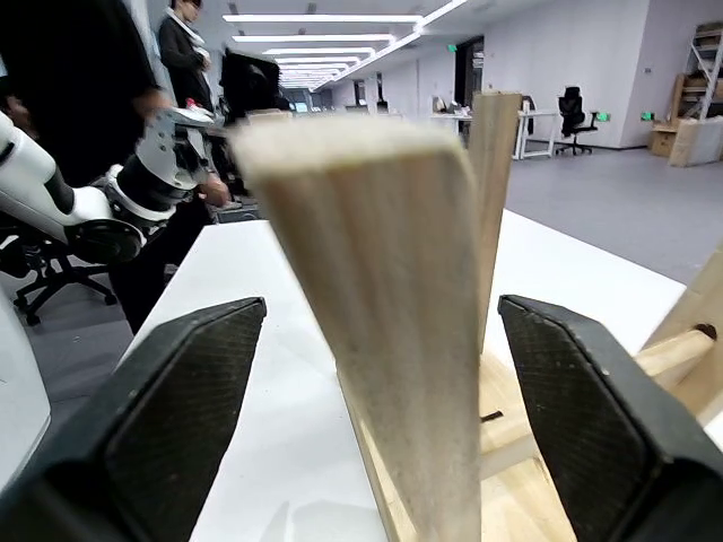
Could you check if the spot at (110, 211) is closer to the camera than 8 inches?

No

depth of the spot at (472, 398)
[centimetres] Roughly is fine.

9 centimetres

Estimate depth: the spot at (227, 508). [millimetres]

232 millimetres

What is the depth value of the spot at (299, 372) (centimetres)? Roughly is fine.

34 centimetres

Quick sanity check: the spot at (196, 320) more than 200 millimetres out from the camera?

No

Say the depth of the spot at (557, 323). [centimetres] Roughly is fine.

7 centimetres

